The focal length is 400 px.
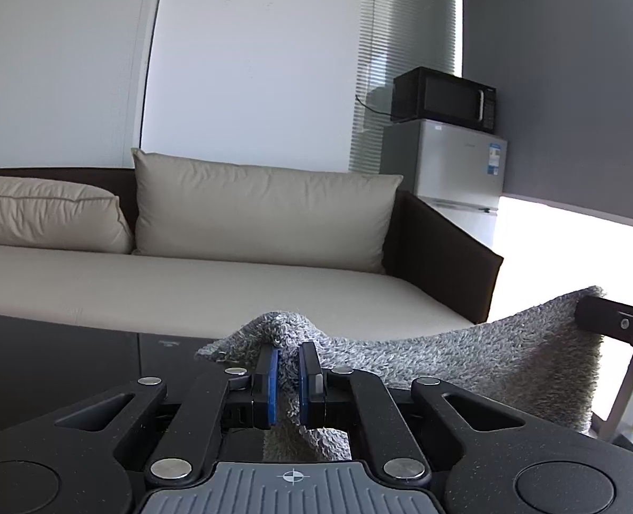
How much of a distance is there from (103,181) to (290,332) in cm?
144.8

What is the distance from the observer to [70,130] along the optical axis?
1.390m

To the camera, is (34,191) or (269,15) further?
(269,15)

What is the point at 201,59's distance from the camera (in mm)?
1462

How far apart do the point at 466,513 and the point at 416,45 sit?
235.2 cm

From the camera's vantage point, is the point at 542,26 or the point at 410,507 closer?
the point at 410,507

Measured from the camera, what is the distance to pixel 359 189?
1392 mm

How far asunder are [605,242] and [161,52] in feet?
6.122

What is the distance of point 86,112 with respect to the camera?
1.391 meters

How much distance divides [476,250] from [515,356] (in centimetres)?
95.1

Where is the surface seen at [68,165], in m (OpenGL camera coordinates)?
(-1.047, 0.395, -1.415)

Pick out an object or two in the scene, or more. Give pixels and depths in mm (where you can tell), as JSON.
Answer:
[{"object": "black glass table", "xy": [59, 360]}, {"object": "beige sofa", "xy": [181, 281], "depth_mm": 1034}, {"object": "grey fluffy towel", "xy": [467, 365], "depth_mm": 162}]

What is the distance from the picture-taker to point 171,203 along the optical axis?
1266 millimetres

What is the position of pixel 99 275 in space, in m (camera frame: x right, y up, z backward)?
(-0.597, -0.051, -0.980)

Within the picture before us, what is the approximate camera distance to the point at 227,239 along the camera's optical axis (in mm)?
1307

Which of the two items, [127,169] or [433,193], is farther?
[433,193]

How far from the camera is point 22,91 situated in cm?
129.5

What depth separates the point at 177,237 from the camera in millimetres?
1291
